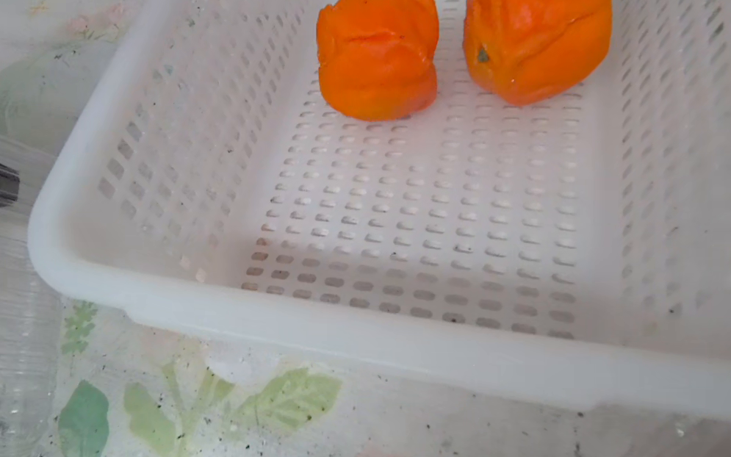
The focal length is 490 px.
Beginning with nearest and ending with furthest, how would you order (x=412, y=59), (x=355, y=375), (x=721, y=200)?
(x=721, y=200), (x=355, y=375), (x=412, y=59)

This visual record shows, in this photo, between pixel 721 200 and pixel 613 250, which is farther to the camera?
pixel 613 250

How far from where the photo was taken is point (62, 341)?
269 mm

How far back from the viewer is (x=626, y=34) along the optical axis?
1.052 ft

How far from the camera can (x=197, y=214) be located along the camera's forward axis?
251mm

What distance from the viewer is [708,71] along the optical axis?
230 millimetres

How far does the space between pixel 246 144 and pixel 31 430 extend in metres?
0.19

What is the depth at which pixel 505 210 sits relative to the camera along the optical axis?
28.0 cm

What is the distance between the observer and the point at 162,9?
0.780 ft

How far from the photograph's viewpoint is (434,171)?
30.0cm

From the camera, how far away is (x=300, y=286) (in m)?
0.27

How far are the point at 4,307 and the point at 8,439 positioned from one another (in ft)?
0.28

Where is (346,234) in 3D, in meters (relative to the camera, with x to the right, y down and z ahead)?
(-0.013, 0.004, 0.284)

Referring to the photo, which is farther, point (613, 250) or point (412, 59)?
point (412, 59)

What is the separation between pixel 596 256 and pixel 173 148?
215 millimetres

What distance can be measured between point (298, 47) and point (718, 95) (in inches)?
9.44

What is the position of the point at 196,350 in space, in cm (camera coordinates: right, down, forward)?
(-9.4, 6.3, 25.8)

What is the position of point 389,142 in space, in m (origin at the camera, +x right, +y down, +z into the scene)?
(0.012, -0.048, 0.316)

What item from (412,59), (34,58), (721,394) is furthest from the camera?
(34,58)

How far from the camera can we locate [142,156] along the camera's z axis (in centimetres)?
21.9

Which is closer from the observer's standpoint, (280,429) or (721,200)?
(721,200)

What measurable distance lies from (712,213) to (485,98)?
0.15 meters

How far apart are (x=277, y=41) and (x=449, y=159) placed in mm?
134
